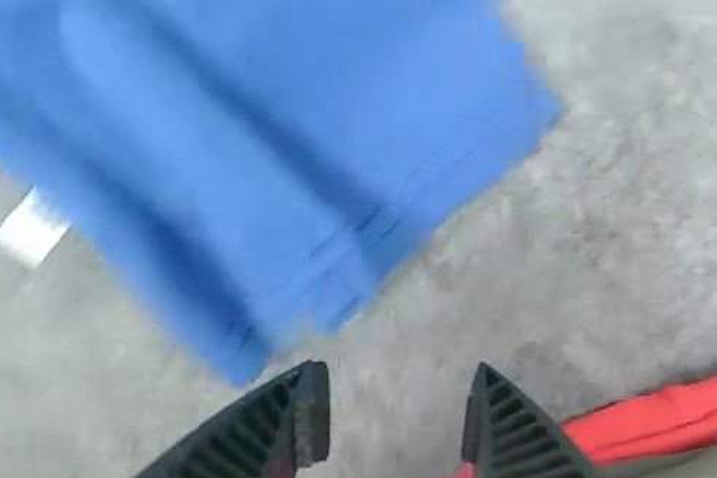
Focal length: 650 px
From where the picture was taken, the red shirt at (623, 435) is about 0.248 m away.
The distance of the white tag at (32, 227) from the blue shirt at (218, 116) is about 0.064 m.
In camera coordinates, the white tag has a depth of 0.196 m.
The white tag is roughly 0.019 m across.
